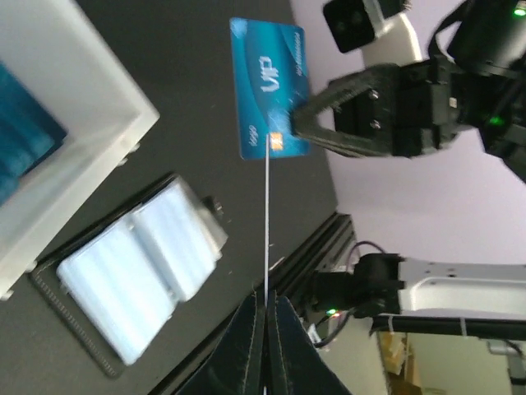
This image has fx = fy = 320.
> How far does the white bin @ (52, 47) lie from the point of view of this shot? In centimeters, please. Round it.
19 centimeters
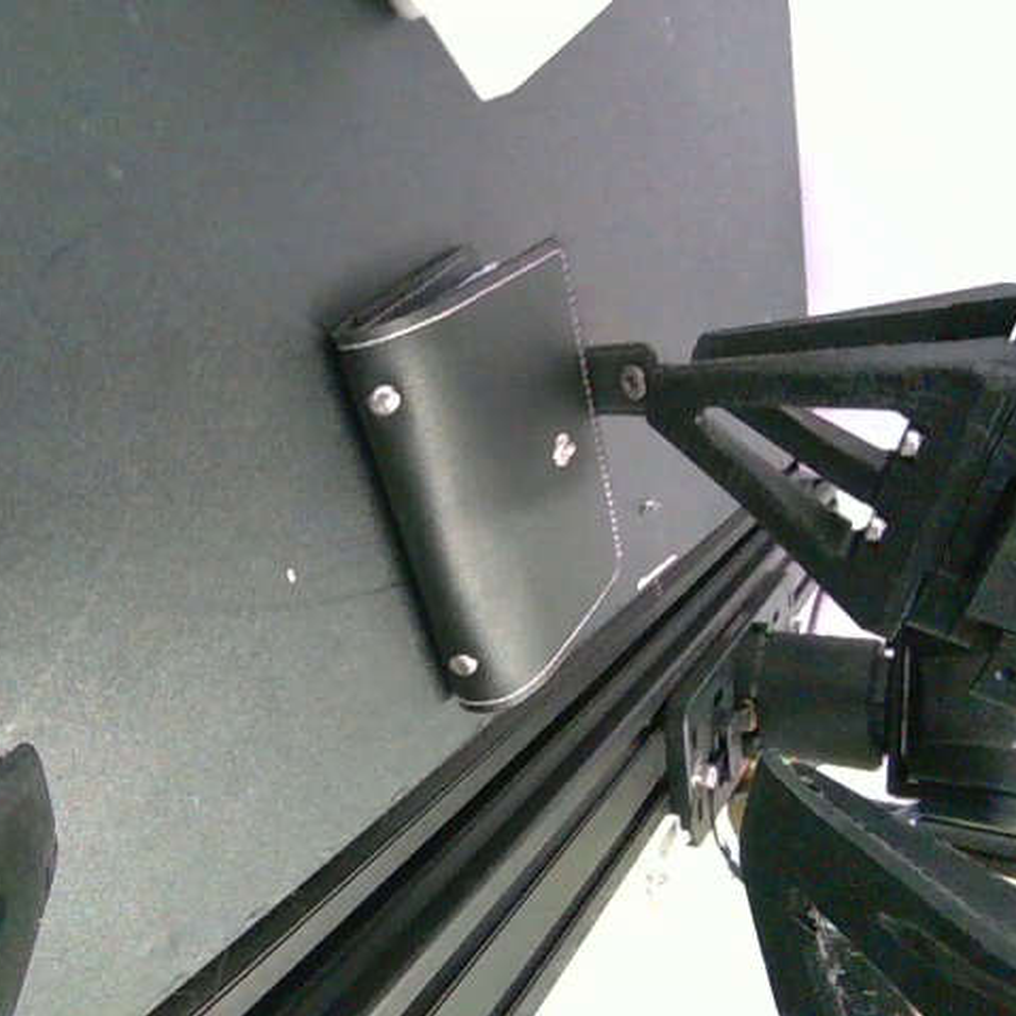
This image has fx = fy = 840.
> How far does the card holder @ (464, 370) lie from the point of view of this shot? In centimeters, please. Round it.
19 centimeters
